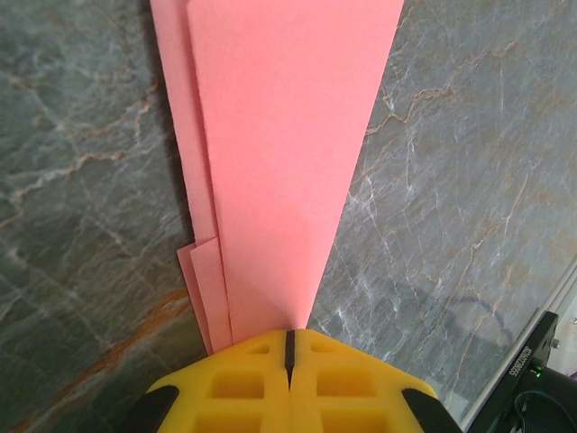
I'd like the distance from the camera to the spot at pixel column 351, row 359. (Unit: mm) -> about 73 mm
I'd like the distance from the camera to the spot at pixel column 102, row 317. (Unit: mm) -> about 61 mm
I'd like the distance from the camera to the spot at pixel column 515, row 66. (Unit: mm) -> about 160 mm
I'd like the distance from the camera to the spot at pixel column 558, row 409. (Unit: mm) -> about 284 mm
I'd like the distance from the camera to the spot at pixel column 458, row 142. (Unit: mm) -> about 139 mm
